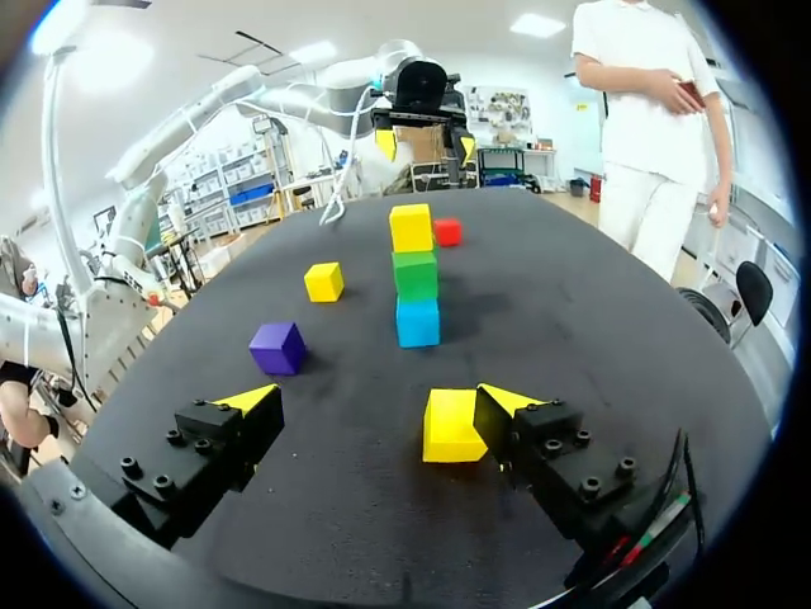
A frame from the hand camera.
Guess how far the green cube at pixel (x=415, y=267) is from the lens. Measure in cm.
18.4
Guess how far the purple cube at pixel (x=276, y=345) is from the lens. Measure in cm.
17.4
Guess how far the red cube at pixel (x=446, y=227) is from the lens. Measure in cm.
34.2
